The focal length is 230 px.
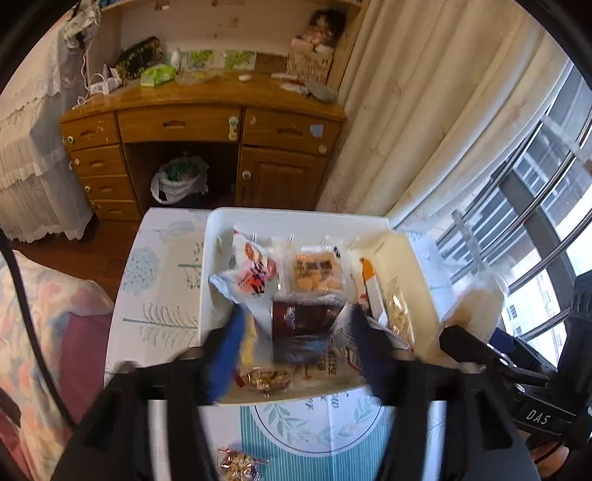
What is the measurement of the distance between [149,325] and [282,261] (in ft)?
0.716

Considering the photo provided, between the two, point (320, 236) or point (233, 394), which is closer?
point (233, 394)

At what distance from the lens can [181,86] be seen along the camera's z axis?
0.641 metres

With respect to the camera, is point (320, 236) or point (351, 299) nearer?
point (351, 299)

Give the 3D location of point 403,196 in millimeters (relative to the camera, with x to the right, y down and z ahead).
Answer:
(209, -86, 414)

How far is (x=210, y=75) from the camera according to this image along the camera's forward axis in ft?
2.392

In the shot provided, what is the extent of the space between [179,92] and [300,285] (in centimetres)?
75.7

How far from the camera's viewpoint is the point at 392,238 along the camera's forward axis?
0.387m

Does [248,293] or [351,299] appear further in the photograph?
[351,299]

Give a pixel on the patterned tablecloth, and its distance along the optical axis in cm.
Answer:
(160, 282), 30.4 cm

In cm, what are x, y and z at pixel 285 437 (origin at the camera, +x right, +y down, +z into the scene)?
(-1.3, 24.8, 21.5)

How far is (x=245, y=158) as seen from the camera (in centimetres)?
79.7

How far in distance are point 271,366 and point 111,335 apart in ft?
0.785

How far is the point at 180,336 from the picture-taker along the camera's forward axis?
0.874 ft

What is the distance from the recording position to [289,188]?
925 millimetres

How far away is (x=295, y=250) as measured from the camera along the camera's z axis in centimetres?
35.0

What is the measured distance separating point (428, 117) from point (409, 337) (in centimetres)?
34.5

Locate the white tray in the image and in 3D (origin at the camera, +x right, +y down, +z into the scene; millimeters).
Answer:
(296, 218), at (1, -32, 334)

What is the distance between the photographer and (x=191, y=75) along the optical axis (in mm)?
682
